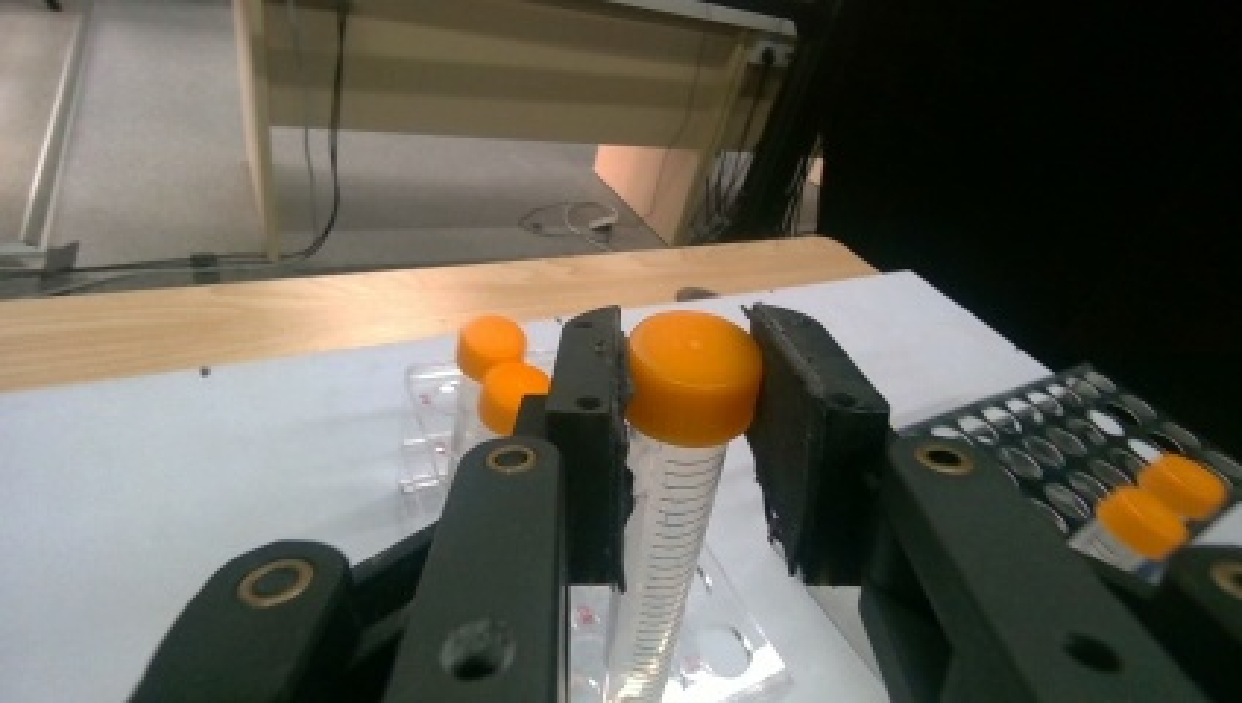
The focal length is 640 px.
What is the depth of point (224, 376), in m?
0.312
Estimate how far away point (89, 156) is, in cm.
165.2
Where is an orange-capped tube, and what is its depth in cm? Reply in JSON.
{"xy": [1176, 475], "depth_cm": 21.8}
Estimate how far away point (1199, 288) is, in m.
0.900
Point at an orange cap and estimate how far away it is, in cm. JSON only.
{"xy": [695, 367], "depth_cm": 9.8}
